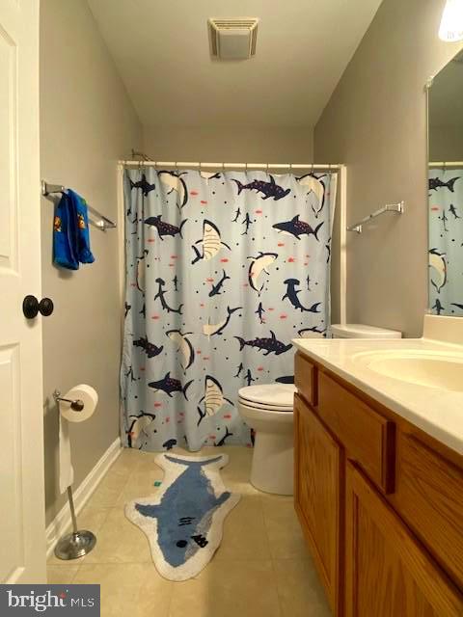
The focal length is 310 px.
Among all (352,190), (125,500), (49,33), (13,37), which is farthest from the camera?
(352,190)

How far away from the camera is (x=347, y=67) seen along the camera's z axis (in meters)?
2.02

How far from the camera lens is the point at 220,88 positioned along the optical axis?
7.38 feet

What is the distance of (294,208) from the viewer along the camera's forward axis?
2.14 m

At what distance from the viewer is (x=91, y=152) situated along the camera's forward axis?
164 cm

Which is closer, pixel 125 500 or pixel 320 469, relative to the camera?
pixel 320 469

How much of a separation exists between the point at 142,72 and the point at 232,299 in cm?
163

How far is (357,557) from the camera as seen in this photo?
27.7 inches

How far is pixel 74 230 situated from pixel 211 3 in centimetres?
139

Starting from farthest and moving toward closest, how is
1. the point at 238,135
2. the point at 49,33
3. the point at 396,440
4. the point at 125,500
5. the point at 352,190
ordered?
the point at 238,135
the point at 352,190
the point at 125,500
the point at 49,33
the point at 396,440

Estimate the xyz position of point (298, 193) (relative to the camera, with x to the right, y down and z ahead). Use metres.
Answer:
(0.46, -0.78, 2.13)

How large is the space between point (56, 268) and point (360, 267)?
5.31 feet

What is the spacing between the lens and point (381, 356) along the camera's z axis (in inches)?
37.4

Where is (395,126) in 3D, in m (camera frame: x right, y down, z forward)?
(0.76, -0.84, 1.45)

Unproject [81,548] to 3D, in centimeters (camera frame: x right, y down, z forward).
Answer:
(-59, 94, 123)

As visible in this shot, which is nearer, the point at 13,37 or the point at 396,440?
the point at 396,440

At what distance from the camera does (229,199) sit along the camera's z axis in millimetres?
2111

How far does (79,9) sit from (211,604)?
2.54m

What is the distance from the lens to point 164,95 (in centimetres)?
233

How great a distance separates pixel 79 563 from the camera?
1.17m

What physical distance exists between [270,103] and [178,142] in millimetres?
839

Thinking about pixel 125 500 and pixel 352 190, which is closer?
pixel 125 500

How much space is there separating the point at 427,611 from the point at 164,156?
3.04 metres
